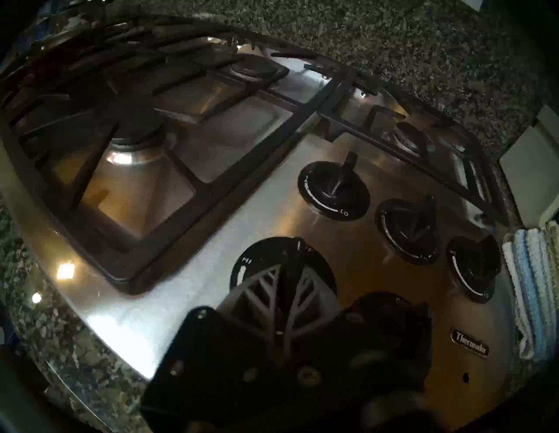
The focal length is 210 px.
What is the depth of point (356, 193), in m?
0.19
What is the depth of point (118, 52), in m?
0.26
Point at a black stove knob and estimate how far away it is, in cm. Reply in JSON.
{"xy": [330, 187], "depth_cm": 17.3}
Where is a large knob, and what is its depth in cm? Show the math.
Pixel: (406, 224)
Edge pixels: (381, 233), (436, 229)
Span in the image = √((436 − 381)² + (233 − 229)²) = 55 px
True span ≈ 4.1 cm
Distance from the camera = focal length × true span / span in the image = 210 × 4.1 / 55 = 15.7 cm
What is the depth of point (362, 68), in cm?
41.4
